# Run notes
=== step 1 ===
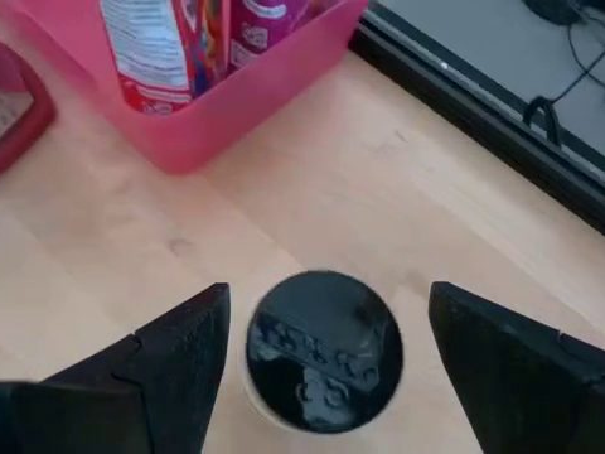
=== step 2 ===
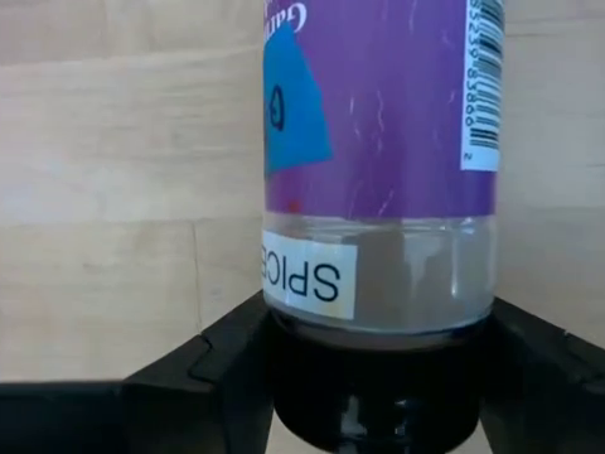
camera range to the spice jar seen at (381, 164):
6.7 cm.
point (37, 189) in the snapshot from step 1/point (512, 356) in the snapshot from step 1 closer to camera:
Point (512, 356) in the snapshot from step 1.
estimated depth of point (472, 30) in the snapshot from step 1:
165.0 cm.
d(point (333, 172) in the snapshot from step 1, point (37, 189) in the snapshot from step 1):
18.1 cm.
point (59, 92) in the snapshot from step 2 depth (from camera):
12.2 cm.
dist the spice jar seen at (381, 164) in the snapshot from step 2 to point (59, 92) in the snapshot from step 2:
10.5 cm.
